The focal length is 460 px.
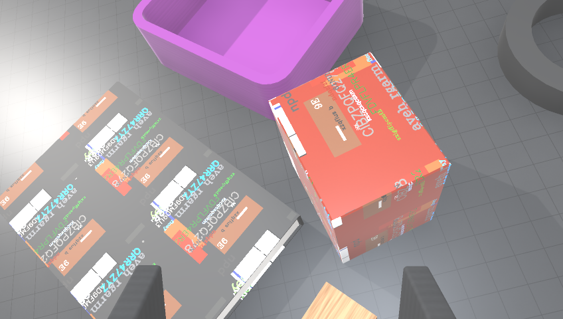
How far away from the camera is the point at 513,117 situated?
316mm

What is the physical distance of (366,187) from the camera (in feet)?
0.73

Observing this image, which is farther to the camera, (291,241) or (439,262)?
(291,241)

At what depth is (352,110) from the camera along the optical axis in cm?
24.1

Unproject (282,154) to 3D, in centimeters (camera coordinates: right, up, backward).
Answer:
(0.1, 0.4, -33.6)

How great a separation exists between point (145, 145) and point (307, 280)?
0.505ft

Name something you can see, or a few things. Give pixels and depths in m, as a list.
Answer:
- book (146, 212): 0.314 m
- box (360, 155): 0.229 m
- tray (249, 42): 0.384 m

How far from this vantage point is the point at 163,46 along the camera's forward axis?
1.164 feet

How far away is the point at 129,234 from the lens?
0.31 m

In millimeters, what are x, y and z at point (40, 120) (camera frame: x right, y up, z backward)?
(-208, 34, -393)

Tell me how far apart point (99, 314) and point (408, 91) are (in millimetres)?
263

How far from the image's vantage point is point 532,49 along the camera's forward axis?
309 mm

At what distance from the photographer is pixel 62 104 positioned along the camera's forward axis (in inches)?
15.61

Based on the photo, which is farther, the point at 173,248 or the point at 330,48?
the point at 330,48

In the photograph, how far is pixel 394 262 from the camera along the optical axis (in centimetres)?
28.8

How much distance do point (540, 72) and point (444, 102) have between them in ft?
0.20

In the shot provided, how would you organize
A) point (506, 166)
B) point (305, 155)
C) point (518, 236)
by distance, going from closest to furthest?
point (305, 155) < point (518, 236) < point (506, 166)

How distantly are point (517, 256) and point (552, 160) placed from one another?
0.07 metres
